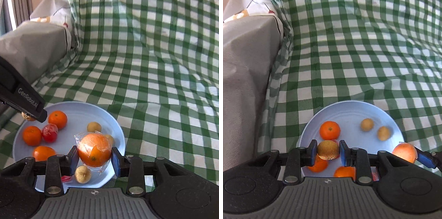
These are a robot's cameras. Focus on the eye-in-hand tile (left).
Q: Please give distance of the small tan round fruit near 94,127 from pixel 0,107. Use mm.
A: Approx. 220mm
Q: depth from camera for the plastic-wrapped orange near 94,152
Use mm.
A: Approx. 119mm
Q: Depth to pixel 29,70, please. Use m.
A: Approx. 0.318m
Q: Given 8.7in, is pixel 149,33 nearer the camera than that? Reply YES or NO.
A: NO
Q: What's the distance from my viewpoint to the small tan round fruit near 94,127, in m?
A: Approx. 0.255m
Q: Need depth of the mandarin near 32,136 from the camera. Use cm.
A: Approx. 21.7cm
